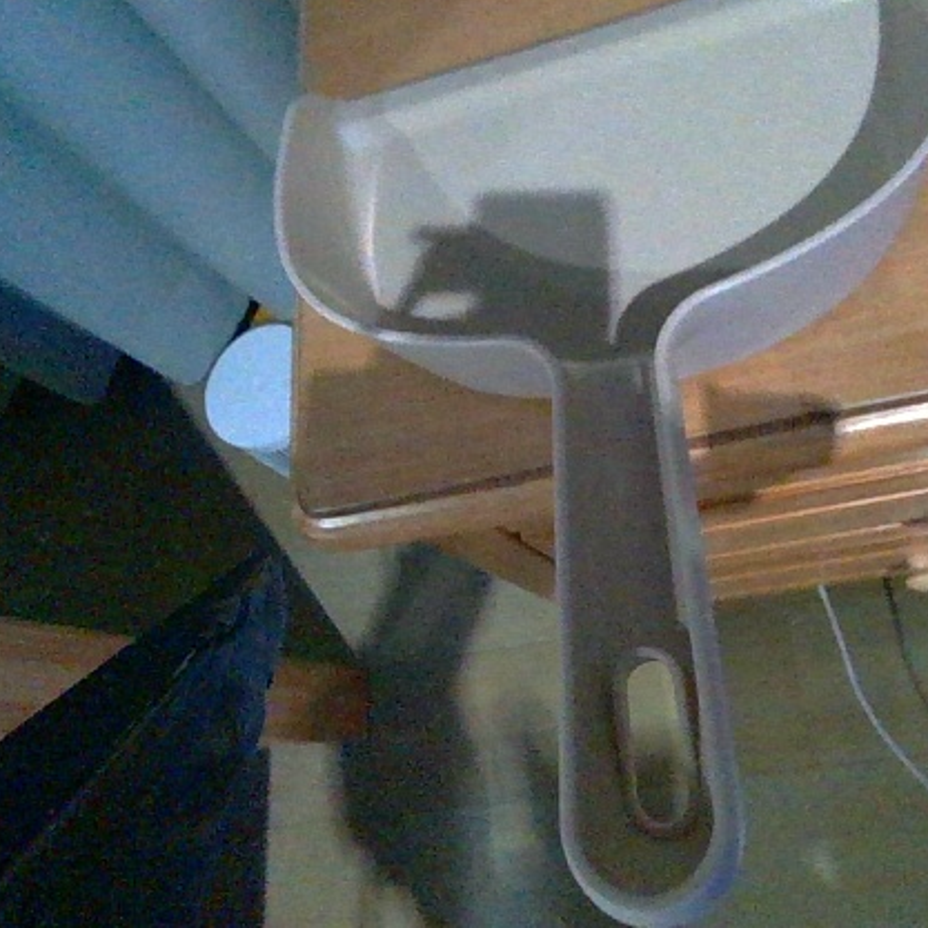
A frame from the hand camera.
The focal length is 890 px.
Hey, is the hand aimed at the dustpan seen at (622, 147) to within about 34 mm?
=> Yes.
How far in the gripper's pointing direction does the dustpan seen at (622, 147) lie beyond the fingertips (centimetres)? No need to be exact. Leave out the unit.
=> 24
